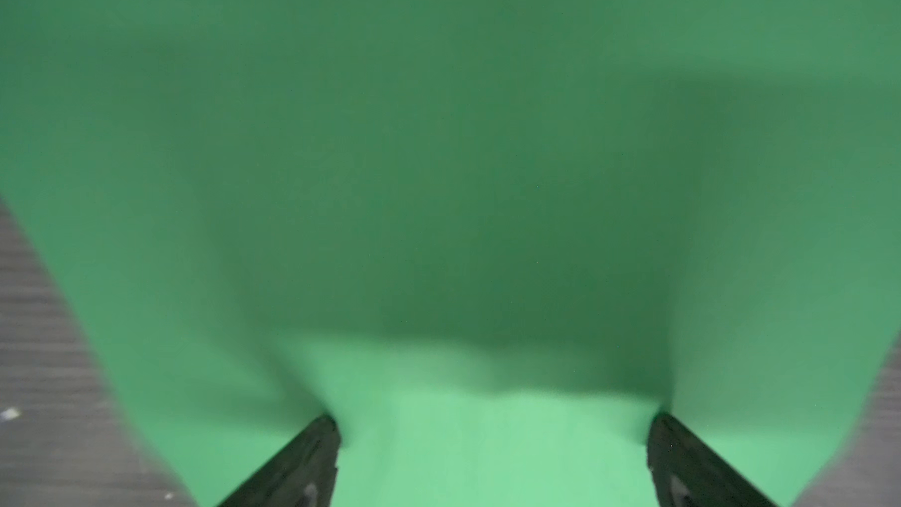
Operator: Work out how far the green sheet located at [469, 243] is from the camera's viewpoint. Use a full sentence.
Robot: Measured from the camera, the green sheet is 7.1 centimetres away.
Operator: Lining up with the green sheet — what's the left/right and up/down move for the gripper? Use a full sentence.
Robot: Relative to where the gripper currently aims, the green sheet lies 0.3 centimetres to the left and 5.6 centimetres up.
